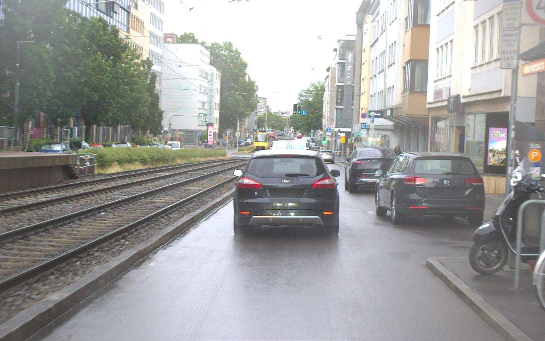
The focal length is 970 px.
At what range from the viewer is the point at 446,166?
1870 cm

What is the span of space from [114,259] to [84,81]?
186 feet

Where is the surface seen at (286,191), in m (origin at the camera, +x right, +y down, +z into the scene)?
(0.26, 0.39, 15.44)

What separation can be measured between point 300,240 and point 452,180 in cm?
444

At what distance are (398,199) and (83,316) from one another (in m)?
11.0

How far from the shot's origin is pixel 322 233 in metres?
15.6

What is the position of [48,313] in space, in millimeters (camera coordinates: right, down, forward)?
(-1848, 1208, 8086)

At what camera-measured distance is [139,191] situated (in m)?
29.3

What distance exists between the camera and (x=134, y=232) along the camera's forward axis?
16776 millimetres

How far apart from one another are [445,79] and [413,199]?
2530 cm

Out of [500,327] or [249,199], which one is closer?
[500,327]

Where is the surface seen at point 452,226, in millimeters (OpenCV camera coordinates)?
(3494, 1128, 18735)

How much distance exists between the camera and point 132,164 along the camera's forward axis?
46877 millimetres

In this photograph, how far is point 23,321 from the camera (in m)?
7.73

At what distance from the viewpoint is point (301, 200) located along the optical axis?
51.1 ft

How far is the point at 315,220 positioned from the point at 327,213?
226 mm

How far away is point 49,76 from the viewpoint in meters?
58.8

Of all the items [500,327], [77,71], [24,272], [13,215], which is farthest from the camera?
[77,71]

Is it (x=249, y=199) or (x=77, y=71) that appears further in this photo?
(x=77, y=71)

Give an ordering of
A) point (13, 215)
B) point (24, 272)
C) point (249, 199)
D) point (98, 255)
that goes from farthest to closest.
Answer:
point (13, 215)
point (249, 199)
point (98, 255)
point (24, 272)

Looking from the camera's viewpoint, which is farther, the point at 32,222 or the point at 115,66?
the point at 115,66

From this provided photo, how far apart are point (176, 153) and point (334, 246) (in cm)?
4997

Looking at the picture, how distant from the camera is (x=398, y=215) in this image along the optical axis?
1913 centimetres
